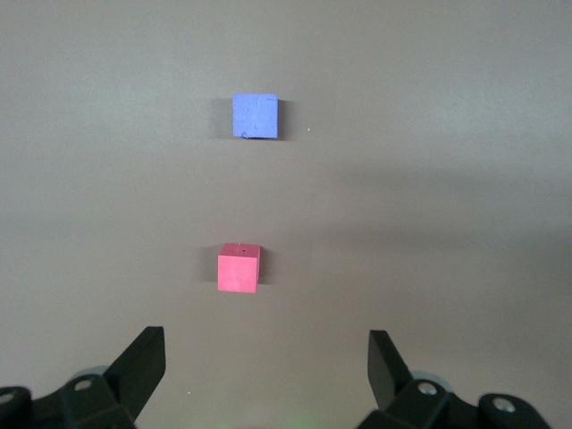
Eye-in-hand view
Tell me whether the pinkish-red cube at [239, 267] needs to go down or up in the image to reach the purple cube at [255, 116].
up
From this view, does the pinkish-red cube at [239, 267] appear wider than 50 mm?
yes
